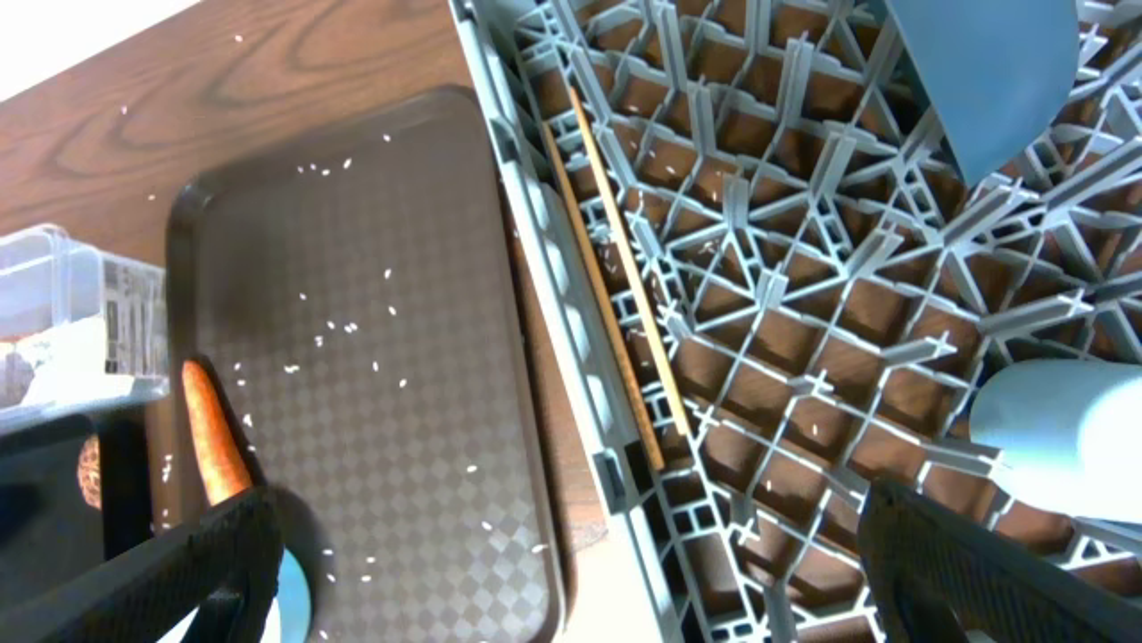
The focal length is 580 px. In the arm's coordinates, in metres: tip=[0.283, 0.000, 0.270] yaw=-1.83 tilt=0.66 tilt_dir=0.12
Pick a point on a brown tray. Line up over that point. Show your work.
Brown tray: pixel (389, 436)
Where the gripper would land: (691, 451)
Gap right in the picture ≈ -0.213 m
Gap up in the picture ≈ 0.007 m
Picture right, in the arm's axes = (cos(yaw), sin(yaw)) = (cos(-1.83), sin(-1.83)) = (-0.256, -0.967)
Picture up, in the arm's axes = (-sin(yaw), cos(yaw)) = (0.967, -0.256)
Move = gap right × picture right + gap up × picture up = -0.213 × (-0.256, -0.967) + 0.007 × (0.967, -0.256) = (0.061, 0.204) m
New position = tip + move = (0.283, 0.000) + (0.061, 0.204) = (0.344, 0.204) m
Length of the move = √(0.061² + 0.204²) = 0.213 m
Lined up before the move (within 0.02 m)? 0.213 ≥ 0.02, so no
